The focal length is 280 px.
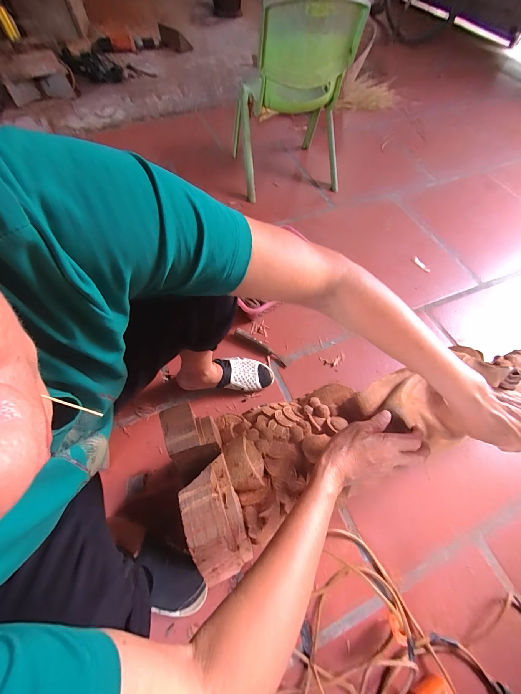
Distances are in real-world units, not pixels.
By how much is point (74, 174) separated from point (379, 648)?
76.1 cm

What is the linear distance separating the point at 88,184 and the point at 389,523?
730 mm

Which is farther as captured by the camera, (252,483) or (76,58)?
(76,58)

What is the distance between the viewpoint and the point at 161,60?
1.37 meters

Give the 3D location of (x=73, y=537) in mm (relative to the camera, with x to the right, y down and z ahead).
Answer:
(-185, 188, 275)

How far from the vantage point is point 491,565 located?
55.0cm

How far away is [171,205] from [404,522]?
0.71 m

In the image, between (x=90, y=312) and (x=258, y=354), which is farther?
(x=258, y=354)

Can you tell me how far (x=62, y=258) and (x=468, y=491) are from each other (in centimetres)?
82.1

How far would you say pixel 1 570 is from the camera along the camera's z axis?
162 mm

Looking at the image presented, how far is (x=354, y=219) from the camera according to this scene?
1.09 meters

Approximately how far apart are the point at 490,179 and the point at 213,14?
1855 mm

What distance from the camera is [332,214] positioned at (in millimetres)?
1176

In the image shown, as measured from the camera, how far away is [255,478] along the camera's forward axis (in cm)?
35.8

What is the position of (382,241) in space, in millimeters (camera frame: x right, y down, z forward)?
(447, -387, 1021)

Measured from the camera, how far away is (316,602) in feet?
1.66

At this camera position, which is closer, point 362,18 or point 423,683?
point 423,683

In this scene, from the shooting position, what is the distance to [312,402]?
450 millimetres

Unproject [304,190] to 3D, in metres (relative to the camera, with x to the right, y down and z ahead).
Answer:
(0.183, -0.658, 1.169)

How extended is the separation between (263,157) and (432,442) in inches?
52.78

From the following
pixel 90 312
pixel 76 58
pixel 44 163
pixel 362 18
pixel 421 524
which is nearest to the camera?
pixel 44 163

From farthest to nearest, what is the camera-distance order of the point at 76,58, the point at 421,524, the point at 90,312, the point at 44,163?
the point at 76,58 → the point at 421,524 → the point at 90,312 → the point at 44,163

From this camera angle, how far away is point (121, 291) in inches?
7.41
